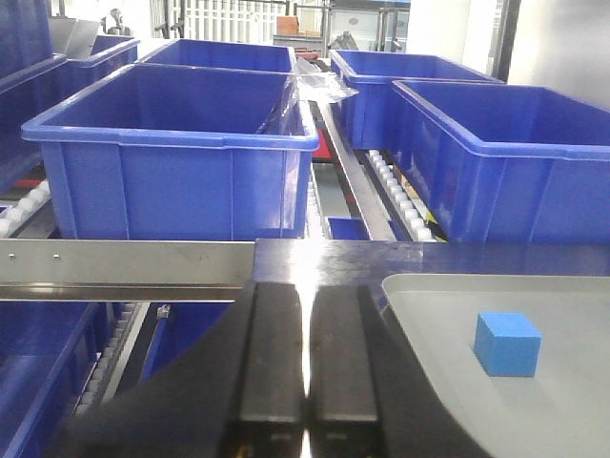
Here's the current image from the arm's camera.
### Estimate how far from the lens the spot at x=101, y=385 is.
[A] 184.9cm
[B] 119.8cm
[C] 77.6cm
B

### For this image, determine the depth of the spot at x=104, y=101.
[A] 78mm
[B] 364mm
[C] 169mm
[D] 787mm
D

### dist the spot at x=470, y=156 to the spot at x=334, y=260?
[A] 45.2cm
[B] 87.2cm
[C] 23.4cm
C

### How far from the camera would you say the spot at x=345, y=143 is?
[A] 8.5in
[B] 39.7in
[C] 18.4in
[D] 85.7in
B

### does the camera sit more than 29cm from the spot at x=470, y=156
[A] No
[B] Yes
B

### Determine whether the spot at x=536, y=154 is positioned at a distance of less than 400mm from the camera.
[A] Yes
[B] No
B

